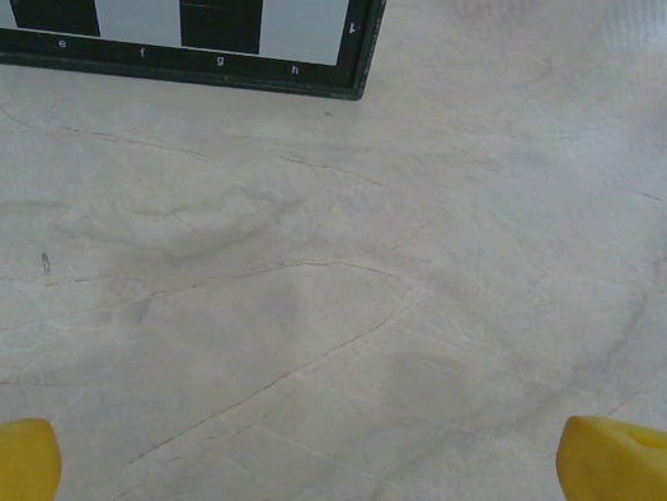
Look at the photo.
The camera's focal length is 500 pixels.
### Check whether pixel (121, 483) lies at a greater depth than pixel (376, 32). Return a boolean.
false

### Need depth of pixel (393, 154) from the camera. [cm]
25.5 centimeters

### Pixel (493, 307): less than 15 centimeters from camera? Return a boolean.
false

